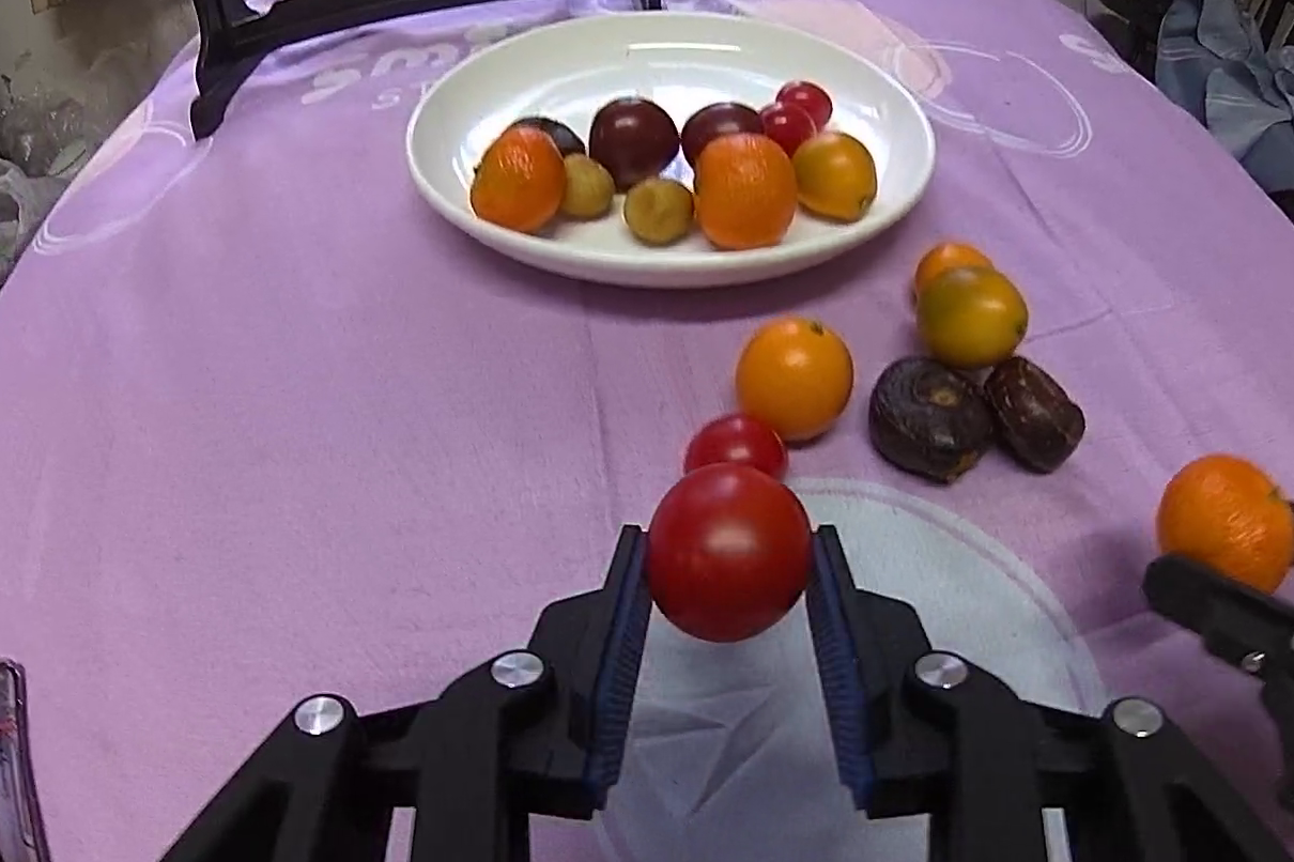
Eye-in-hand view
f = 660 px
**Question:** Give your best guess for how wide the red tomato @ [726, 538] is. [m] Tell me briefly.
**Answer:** The true width of the red tomato @ [726, 538] is 0.028 m.

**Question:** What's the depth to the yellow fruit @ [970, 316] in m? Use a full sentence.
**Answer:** Measured from the camera, the yellow fruit @ [970, 316] is 0.208 m away.

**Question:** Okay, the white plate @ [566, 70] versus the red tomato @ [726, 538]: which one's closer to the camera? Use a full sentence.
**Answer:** Between the white plate @ [566, 70] and the red tomato @ [726, 538], the one closer to the camera is the red tomato.

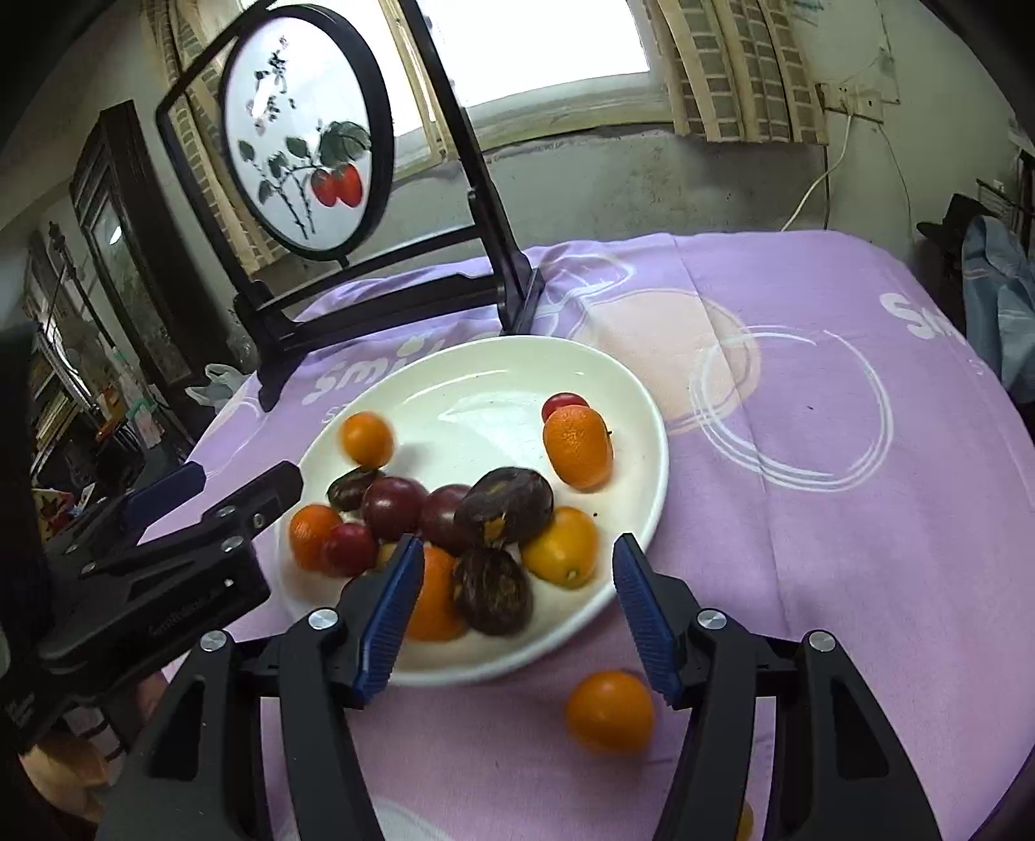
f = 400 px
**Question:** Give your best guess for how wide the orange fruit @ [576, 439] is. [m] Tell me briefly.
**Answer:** The true width of the orange fruit @ [576, 439] is 0.034 m.

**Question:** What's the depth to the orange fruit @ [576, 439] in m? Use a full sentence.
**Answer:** Measured from the camera, the orange fruit @ [576, 439] is 0.200 m away.

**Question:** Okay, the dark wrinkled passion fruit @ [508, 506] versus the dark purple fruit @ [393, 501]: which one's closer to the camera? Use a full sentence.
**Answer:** Between the dark wrinkled passion fruit @ [508, 506] and the dark purple fruit @ [393, 501], the one closer to the camera is the dark wrinkled passion fruit.

